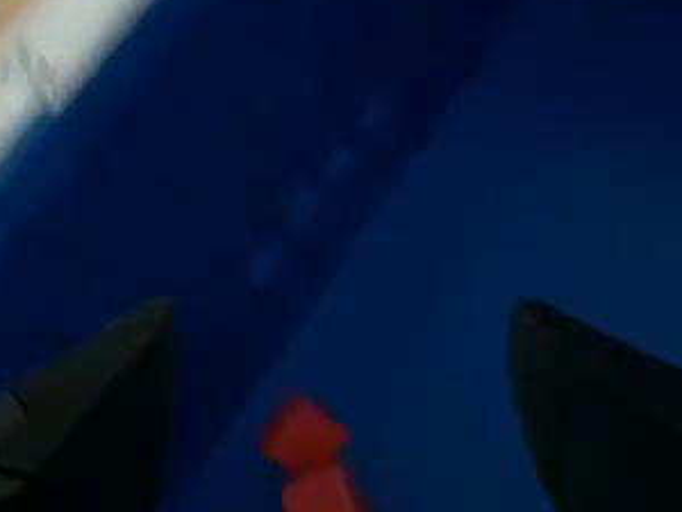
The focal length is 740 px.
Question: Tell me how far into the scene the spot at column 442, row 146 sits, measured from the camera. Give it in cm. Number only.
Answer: 41.3

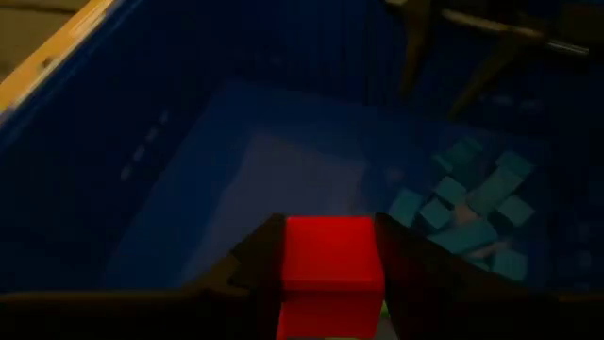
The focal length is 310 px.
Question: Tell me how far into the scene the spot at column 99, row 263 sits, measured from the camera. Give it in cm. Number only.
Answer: 40.1

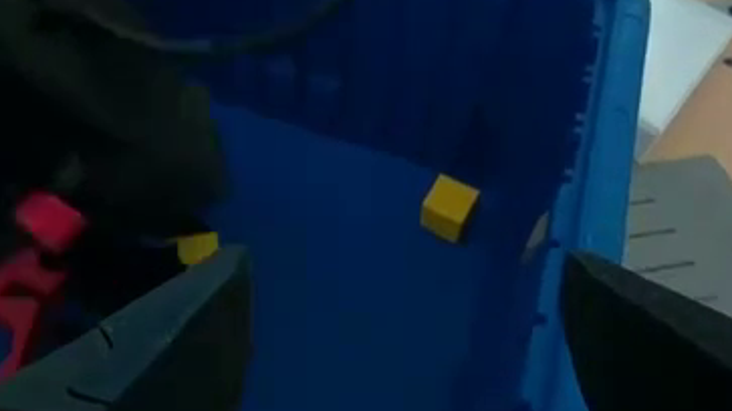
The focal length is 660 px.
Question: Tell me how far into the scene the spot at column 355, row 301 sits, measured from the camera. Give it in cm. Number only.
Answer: 43.4

